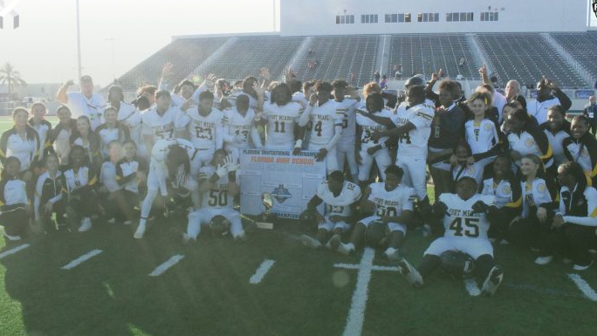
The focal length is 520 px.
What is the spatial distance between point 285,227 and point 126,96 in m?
32.8

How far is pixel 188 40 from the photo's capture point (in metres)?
55.6

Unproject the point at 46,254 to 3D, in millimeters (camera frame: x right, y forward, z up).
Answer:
(-3004, 6256, -1031)

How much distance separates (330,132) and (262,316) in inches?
143

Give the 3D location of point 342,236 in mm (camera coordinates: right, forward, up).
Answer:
(581, 6821, -909)

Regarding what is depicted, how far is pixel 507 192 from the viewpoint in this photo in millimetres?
6317

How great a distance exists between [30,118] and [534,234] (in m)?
7.37

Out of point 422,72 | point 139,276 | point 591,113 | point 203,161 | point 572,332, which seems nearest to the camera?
point 572,332

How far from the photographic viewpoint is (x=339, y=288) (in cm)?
511

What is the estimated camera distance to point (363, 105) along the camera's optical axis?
7.65m

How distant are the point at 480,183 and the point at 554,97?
2.42 m

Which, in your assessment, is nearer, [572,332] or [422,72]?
[572,332]

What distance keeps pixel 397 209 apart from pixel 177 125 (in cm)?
352

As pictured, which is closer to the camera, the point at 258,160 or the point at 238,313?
the point at 238,313

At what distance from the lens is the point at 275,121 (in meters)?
7.76

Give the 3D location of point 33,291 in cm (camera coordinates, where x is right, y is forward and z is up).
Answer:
(-257, 509, -120)

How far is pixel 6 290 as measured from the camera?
5147mm

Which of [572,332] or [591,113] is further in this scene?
[591,113]

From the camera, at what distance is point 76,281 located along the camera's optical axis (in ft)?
17.6

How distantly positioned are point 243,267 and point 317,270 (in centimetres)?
82

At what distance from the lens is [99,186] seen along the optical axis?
770cm

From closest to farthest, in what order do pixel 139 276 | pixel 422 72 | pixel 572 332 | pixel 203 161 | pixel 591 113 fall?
pixel 572 332 < pixel 139 276 < pixel 203 161 < pixel 591 113 < pixel 422 72

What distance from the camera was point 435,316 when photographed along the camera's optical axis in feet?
14.7
